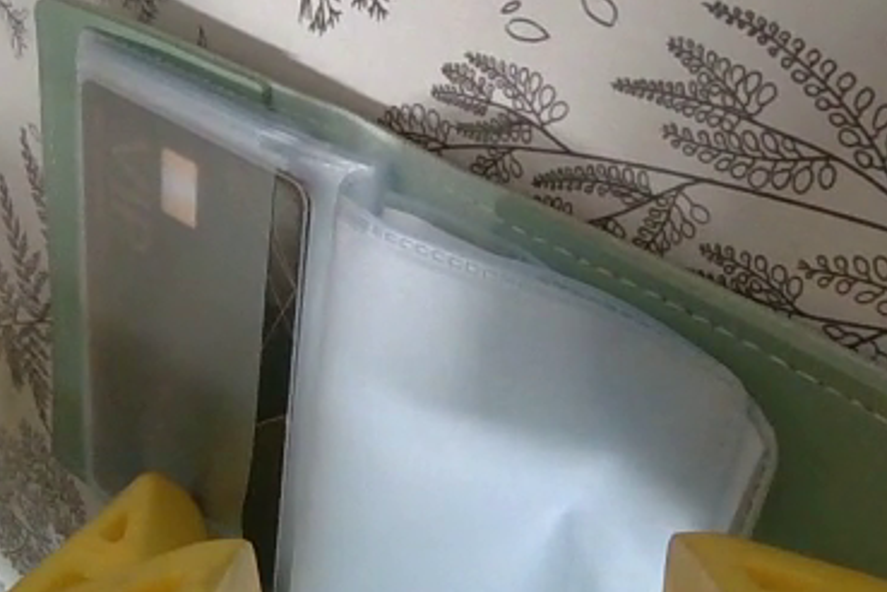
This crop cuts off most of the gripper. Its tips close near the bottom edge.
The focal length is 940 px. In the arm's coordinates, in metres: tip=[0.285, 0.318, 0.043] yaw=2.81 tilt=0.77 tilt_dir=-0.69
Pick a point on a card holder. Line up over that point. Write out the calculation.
Card holder: at (505, 436)
Spot straight below the gripper: (580, 502)
Offset right in the image ≈ -0.010 m
Offset up in the image ≈ 0.006 m
Image right, in the arm's axes = (cos(yaw), sin(yaw)) = (cos(2.81), sin(2.81)) = (-0.946, 0.326)
Image up, in the arm's axes = (-sin(yaw), cos(yaw)) = (-0.326, -0.946)
Move = offset right × image right + offset up × image up = -0.010 × (-0.946, 0.326) + 0.006 × (-0.326, -0.946) = (0.008, -0.009) m
Goal = tip + move = (0.285, 0.318) + (0.008, -0.009) = (0.293, 0.309) m
Distance to move = √(0.008² + (-0.009)²) = 0.012 m
Lined up before the move (within 0.02 m)? 0.012 < 0.02, so yes
